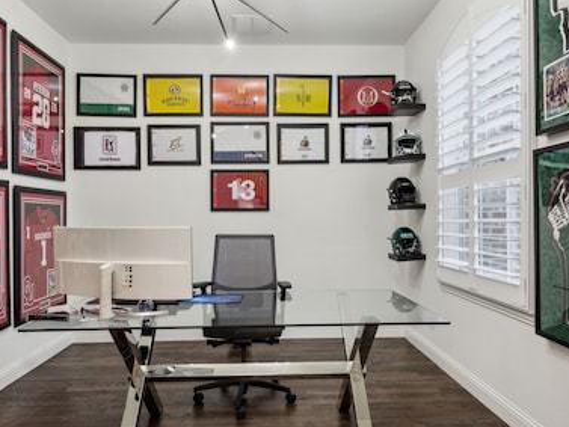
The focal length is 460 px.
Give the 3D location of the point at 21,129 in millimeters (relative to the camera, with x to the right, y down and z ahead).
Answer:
(-2051, -658, 3548)

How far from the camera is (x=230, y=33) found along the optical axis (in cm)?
417

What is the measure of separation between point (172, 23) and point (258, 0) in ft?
2.87

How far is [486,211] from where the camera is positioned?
296 centimetres

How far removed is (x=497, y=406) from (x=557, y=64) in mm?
1957

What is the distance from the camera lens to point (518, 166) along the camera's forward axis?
261 centimetres

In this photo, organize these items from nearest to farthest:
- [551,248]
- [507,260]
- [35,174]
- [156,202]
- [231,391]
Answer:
1. [551,248]
2. [507,260]
3. [231,391]
4. [35,174]
5. [156,202]

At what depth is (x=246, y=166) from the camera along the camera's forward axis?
4.54m

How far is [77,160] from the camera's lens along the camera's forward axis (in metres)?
4.42

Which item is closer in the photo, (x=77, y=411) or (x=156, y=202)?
(x=77, y=411)

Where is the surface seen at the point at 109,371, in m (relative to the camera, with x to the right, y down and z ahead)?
(-1.38, 1.25, 3.57)

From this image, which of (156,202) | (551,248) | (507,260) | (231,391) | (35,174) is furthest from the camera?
(156,202)

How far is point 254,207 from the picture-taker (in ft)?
14.9

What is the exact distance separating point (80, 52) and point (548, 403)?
4.70 metres

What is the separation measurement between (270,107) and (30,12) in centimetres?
218

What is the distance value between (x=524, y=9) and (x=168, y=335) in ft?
12.6

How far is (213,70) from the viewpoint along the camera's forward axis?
178 inches

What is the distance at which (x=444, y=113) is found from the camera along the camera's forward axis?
11.9ft

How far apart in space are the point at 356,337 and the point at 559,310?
99 cm

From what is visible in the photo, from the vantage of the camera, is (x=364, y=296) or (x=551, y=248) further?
(x=364, y=296)

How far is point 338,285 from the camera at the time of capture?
15.0 ft

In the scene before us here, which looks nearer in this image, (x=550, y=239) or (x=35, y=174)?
(x=550, y=239)

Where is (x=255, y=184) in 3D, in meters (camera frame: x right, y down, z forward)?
(-0.29, -0.28, 4.54)
